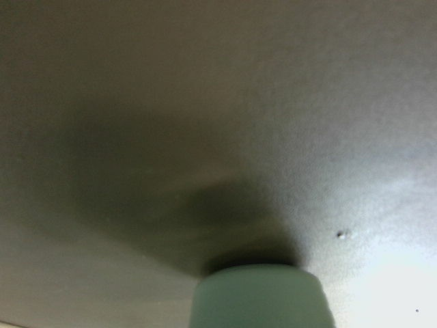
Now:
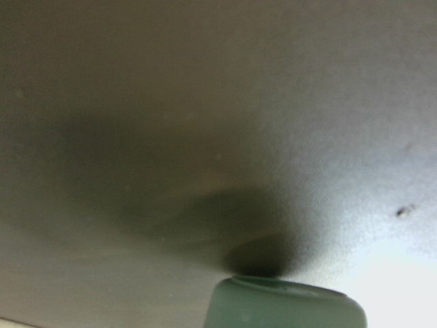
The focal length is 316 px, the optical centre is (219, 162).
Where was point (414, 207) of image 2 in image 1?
[349, 231]
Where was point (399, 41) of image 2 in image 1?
[293, 125]
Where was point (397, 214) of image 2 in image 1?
[337, 236]
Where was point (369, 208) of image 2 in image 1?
[312, 232]
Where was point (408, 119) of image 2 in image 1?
[319, 171]
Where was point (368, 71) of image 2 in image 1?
[277, 142]
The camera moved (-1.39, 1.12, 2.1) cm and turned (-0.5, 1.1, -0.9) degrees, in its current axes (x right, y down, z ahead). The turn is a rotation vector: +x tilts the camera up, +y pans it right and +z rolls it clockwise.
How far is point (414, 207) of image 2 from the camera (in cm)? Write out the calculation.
In image 1: (349, 231)
Lens distortion: small
Without the rotation = (349, 231) rotated by (0.5, -1.1, 0.9) degrees = (341, 230)
Parallax in x = 341 - 414 = -73 px
Pixels from centre = 341 - 219 = 122 px
Depth = (focal length · move right - pixels from centre · move ahead) / parallax = (316 · (-1.39) - 122 · 2.1) / (-73) = (-439.24 - 256.2) / (-73) = -695.44 / (-73) = 9.5 cm
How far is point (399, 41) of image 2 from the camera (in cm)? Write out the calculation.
In image 1: (293, 125)
Lens distortion: small
Without the rotation = (293, 125) rotated by (0.5, -1.1, 0.9) degrees = (287, 123)
Parallax in x = 287 - 399 = -112 px
Pixels from centre = 287 - 219 = 68 px
Depth = (focal length · move right - pixels from centre · move ahead) / parallax = (316 · (-1.39) - 68 · 2.1) / (-112) = (-439.24 - 142.8) / (-112) = -582.04 / (-112) = 5.2 cm
